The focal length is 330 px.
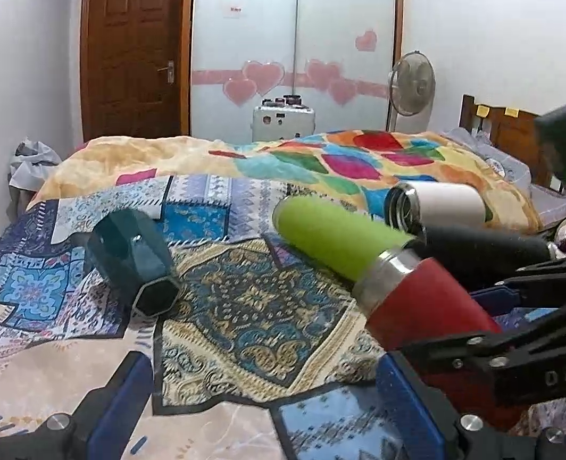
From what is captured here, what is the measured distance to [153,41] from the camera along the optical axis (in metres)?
2.189

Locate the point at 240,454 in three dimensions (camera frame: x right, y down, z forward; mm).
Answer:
(-21, 116, 140)

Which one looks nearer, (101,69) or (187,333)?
(187,333)

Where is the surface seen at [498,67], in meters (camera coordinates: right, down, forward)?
(1.137, -0.897, 1.298)

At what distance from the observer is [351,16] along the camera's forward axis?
1.949 meters

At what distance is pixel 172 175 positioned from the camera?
61.5cm

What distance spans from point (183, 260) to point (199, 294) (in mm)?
72

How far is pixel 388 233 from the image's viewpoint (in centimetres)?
28.2

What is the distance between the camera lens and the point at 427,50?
1831 mm

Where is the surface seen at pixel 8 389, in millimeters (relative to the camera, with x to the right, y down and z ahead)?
(-197, 108, 150)

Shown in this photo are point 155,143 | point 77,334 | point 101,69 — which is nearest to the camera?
point 77,334

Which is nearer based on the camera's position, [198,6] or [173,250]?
[173,250]

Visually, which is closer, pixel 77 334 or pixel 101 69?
pixel 77 334

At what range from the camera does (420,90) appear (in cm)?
176.1

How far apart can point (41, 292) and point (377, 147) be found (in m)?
1.123

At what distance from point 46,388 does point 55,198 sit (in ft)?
1.851

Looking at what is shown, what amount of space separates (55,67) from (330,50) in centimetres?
200.2

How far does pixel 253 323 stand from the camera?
0.836 feet

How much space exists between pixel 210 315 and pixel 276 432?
0.120 metres

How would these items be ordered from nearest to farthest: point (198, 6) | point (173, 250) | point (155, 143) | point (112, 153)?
point (173, 250) < point (112, 153) < point (155, 143) < point (198, 6)

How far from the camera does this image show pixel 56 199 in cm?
58.0

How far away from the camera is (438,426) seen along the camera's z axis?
0.213 feet

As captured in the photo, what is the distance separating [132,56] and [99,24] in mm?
450
